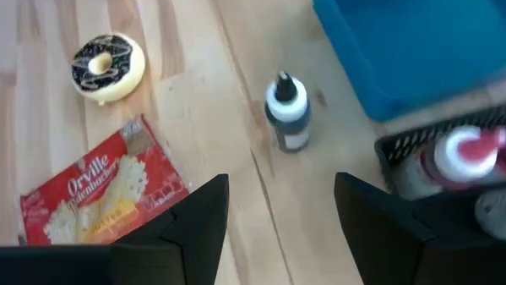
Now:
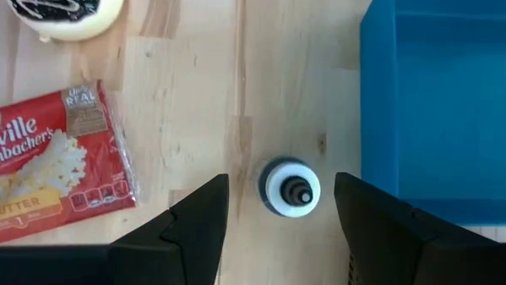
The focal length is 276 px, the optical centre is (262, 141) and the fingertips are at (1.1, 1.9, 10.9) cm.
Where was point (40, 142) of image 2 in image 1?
[112, 169]
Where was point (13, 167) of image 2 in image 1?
[98, 194]
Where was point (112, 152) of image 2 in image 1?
[163, 159]
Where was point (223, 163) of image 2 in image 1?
[248, 141]
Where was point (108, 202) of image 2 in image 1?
[169, 197]
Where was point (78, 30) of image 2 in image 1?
[120, 88]
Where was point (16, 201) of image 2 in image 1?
[105, 217]
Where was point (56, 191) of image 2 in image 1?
[130, 200]
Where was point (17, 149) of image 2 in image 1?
[99, 180]
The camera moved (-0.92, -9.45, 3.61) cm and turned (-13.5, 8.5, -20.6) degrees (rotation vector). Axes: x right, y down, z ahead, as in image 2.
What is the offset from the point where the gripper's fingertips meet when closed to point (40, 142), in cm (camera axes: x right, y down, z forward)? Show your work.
In image 1: (112, 169)
Lens distortion: small
Corrected for the turn = (112, 169) rotated by (13.5, -8.5, 20.6) degrees = (61, 34)
Shift in y = 34 - 142 = -108 px
Pixels from centre = 34 - 141 = -107 px
Depth = (focal length × move down - pixels from centre × move ahead) / shift = (276 × (-9.45) - (-107) × 3.61) / (-108) = (-2608.2 - (-386.27)) / (-108) = -2221.93 / (-108) = 20.6 cm
Right of the camera ≈ -16.9 cm
Down from the camera ≈ 0.0 cm
Offset = (right, down, depth) - fingertips = (-16.9, 0.0, 20.6) - (1.1, 1.9, 10.9) = (-18.0, -1.9, 9.7) cm
Would the fingertips close on that exact spot? no
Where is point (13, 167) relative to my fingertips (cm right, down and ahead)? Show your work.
In image 1: (98, 194)
Lens distortion: small
Corrected for the turn = (98, 194) rotated by (13.5, -8.5, 20.6) degrees = (38, 56)
Shift in y = 56 - 167 = -111 px
Pixels from centre = 56 - 141 = -85 px
Depth = (focal length × move down - pixels from centre × move ahead) / shift = (276 × (-9.45) - (-85) × 3.61) / (-111) = (-2608.2 - (-306.85)) / (-111) = -2301.35 / (-111) = 20.7 cm
Right of the camera ≈ -19.0 cm
Down from the camera ≈ 2.0 cm
Offset = (right, down, depth) - fingertips = (-19.0, 2.0, 20.7) - (1.1, 1.9, 10.9) = (-20.1, 0.1, 9.8) cm
Would the fingertips close on that exact spot? no
